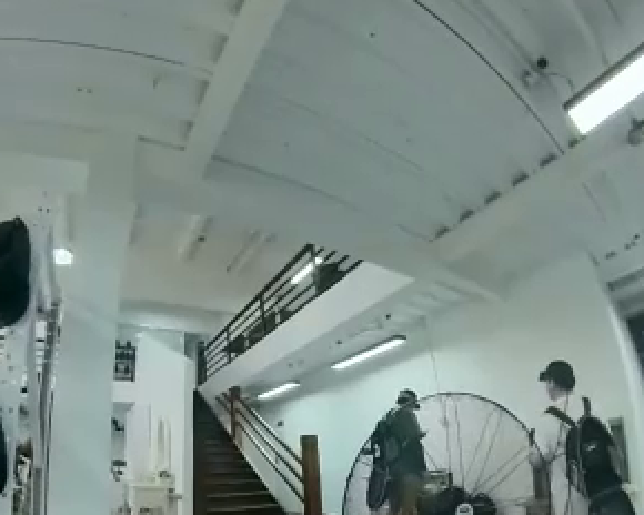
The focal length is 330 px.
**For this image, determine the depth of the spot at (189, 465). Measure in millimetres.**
2469 mm

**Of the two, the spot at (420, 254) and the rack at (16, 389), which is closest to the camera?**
the rack at (16, 389)

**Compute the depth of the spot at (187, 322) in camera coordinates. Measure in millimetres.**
7817 mm

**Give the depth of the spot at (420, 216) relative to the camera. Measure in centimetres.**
271.0 cm

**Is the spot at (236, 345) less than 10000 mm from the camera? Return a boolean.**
true

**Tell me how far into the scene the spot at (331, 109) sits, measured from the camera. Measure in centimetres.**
183.9 cm

